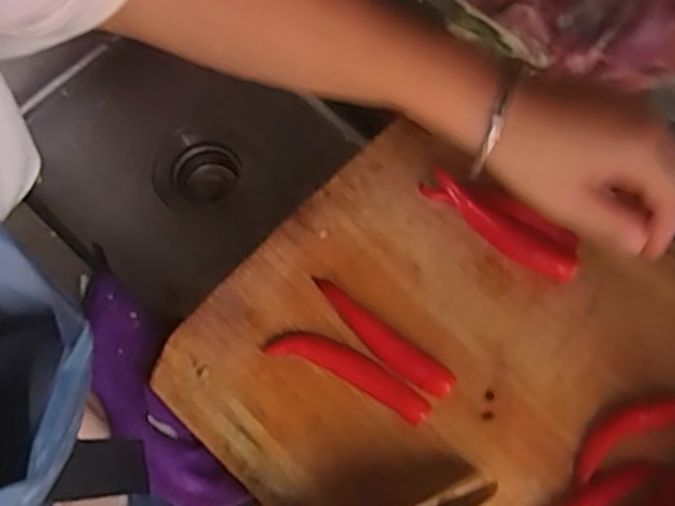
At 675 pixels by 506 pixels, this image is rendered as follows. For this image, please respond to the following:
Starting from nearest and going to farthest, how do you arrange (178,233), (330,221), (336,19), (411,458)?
1. (336,19)
2. (411,458)
3. (330,221)
4. (178,233)

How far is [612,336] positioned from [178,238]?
0.454 m

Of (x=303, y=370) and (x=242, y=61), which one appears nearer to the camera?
(x=242, y=61)

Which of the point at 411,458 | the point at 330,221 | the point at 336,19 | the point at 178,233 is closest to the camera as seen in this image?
the point at 336,19

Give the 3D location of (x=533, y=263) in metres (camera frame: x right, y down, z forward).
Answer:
(0.138, 0.007, 0.489)

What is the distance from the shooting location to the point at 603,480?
440mm

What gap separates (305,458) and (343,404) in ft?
0.140

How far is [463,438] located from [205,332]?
18.7 cm

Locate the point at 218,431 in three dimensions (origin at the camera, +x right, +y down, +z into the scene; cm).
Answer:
(-7.8, 11.8, 46.6)

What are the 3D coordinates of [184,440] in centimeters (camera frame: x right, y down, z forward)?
(-10.3, 12.7, 47.9)

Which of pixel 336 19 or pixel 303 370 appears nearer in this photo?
pixel 336 19

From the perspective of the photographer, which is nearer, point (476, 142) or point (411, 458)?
point (476, 142)

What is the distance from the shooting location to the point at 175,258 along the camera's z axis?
740 millimetres

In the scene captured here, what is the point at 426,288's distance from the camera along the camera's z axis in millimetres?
492

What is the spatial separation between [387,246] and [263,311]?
99 millimetres

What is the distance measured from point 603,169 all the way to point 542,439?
209 millimetres

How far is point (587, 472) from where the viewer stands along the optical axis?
0.448m

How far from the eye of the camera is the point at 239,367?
48.0 centimetres

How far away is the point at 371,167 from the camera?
0.526m

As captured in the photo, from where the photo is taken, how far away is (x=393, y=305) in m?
0.492

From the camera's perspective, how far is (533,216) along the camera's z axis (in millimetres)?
498

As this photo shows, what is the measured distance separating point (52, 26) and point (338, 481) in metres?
0.310

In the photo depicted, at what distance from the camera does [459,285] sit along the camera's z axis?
0.494m
